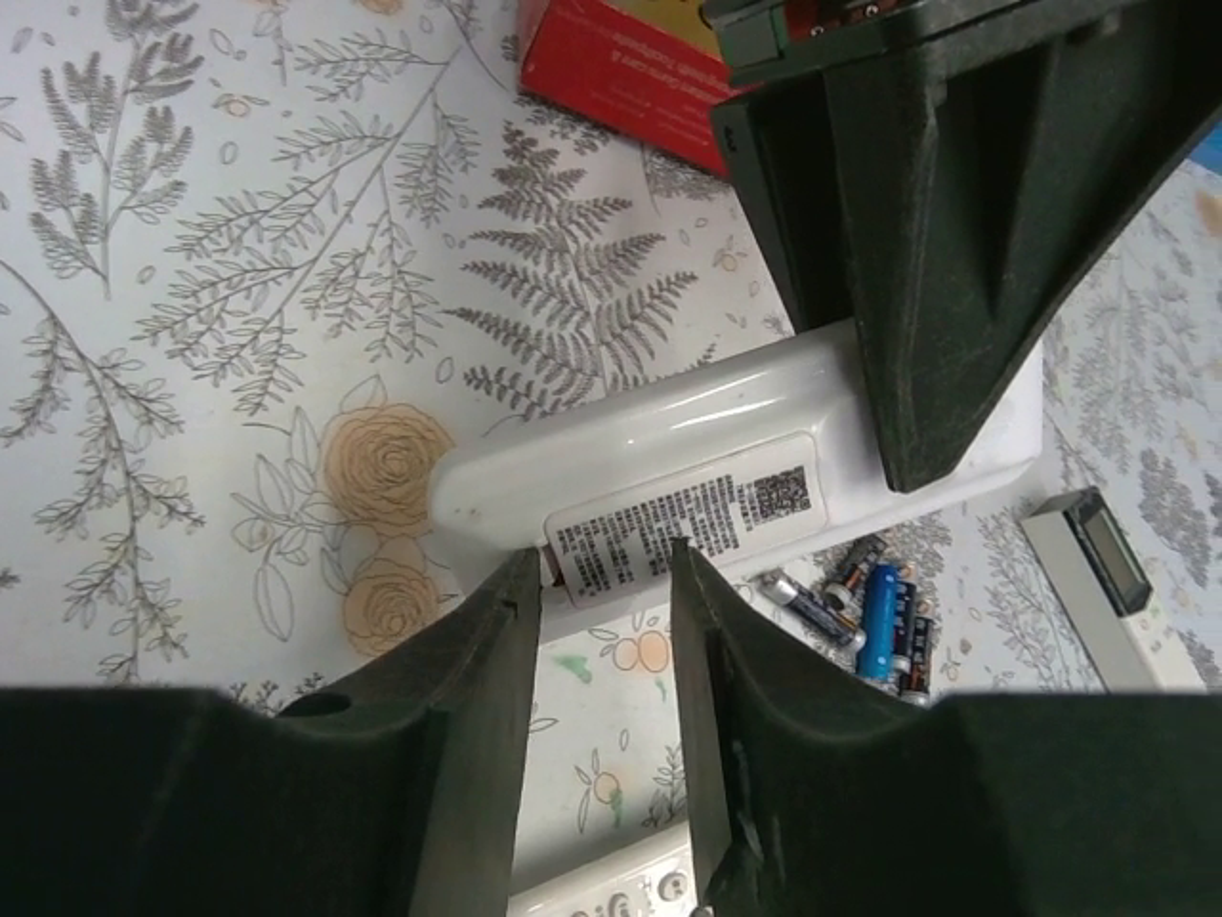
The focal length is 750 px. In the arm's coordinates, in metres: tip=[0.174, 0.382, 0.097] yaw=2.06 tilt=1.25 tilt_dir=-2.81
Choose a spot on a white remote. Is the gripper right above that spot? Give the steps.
White remote: at (646, 879)
Where the gripper would land: (604, 563)
Gap right in the image ≈ 0.042 m
Gap up in the image ≈ -0.069 m
Image right, in the arm's axes = (cos(yaw), sin(yaw)) = (cos(2.06), sin(2.06)) = (-0.470, 0.883)
Image up, in the arm's axes = (-sin(yaw), cos(yaw)) = (-0.883, -0.470)
Move = gap right × image right + gap up × image up = 0.042 × (-0.470, 0.883) + (-0.069) × (-0.883, -0.470) = (0.041, 0.070) m
Goal = tip + move = (0.174, 0.382) + (0.041, 0.070) = (0.215, 0.452) m
Length of the move = √(0.041² + 0.070²) = 0.081 m
Lined up (within 0.02 m)? 0.081 ≥ 0.02, so no
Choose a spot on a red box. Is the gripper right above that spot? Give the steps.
Red box: at (634, 65)
Where the gripper would land: (604, 563)
Gap right in the image ≈ 0.031 m
Gap up in the image ≈ 0.188 m
Image right, in the arm's axes = (cos(yaw), sin(yaw)) = (cos(2.06), sin(2.06)) = (-0.470, 0.883)
Image up, in the arm's axes = (-sin(yaw), cos(yaw)) = (-0.883, -0.470)
Move = gap right × image right + gap up × image up = 0.031 × (-0.470, 0.883) + 0.188 × (-0.883, -0.470) = (-0.181, -0.061) m
Goal = tip + move = (0.174, 0.382) + (-0.181, -0.061) = (-0.007, 0.321) m
Length of the move = √((-0.181)² + (-0.061)²) = 0.191 m
Lined up (within 0.02 m)? 0.191 ≥ 0.02, so no
